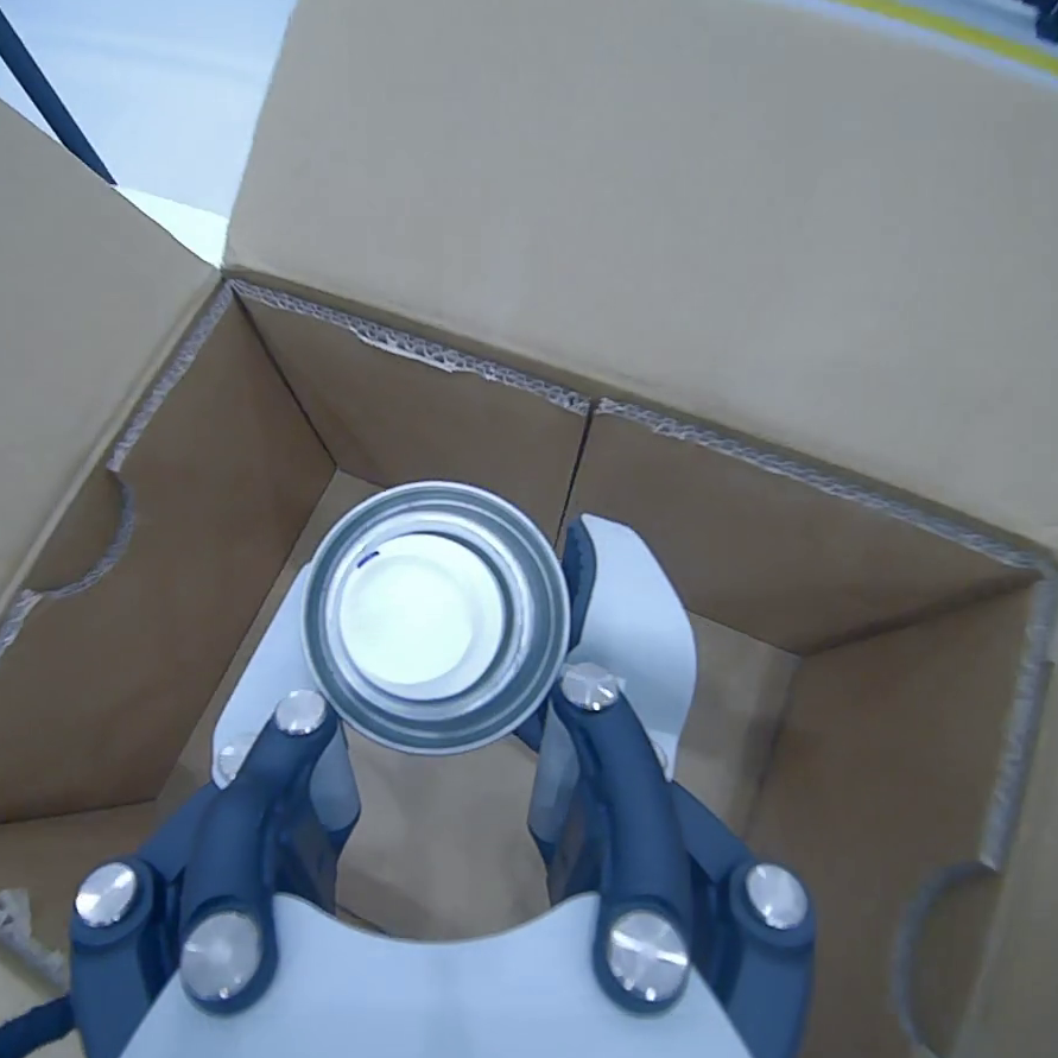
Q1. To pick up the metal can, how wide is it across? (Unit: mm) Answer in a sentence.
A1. I'd put it at 43 mm.

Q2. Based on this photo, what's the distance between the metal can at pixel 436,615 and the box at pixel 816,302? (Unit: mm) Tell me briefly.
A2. 152 mm or so.

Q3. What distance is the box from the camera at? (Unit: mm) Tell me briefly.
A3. About 160 mm.

